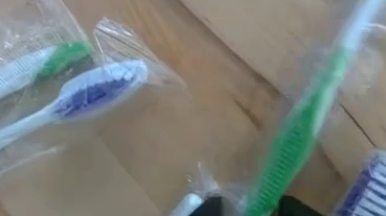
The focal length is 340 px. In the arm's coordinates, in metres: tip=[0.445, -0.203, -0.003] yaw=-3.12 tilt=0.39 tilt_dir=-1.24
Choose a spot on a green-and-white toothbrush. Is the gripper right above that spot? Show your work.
Green-and-white toothbrush: pixel (295, 142)
Spot straight below the gripper: (258, 215)
Gap right in the image ≈ 0.011 m
Gap up in the image ≈ 0.023 m
Image right, in the arm's axes = (cos(yaw), sin(yaw)) = (cos(-3.12), sin(-3.12)) = (-1.000, -0.022)
Image up, in the arm's axes = (-sin(yaw), cos(yaw)) = (0.022, -1.000)
Move = gap right × image right + gap up × image up = 0.011 × (-1.000, -0.022) + 0.023 × (0.022, -1.000) = (-0.010, -0.023) m
Target = tip + move = (0.445, -0.203) + (-0.010, -0.023) = (0.435, -0.226) m
Distance to move = √((-0.010)² + (-0.023)²) = 0.025 m
Lined up (within 0.02 m)? 0.025 ≥ 0.02, so no
